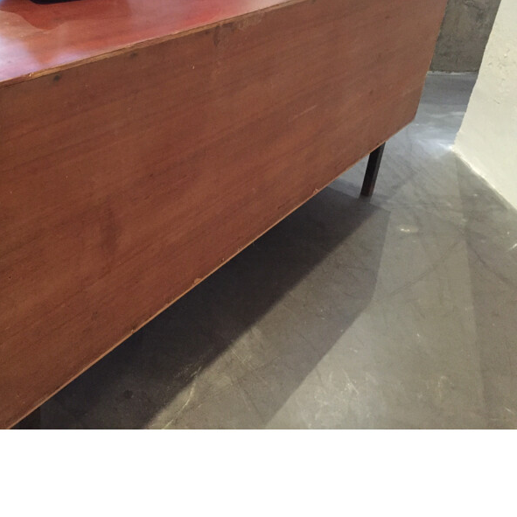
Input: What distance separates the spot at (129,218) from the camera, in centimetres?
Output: That's 179.0 cm.
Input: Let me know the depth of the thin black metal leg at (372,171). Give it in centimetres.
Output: It's about 313.4 cm away.
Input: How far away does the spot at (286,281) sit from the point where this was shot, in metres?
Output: The spot at (286,281) sits about 2.701 m away.
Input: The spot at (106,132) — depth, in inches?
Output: 65.2 in, roughly.
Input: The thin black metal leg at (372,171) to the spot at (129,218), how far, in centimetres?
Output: My estimate is 154.2 cm.
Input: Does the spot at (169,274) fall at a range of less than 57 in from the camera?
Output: no
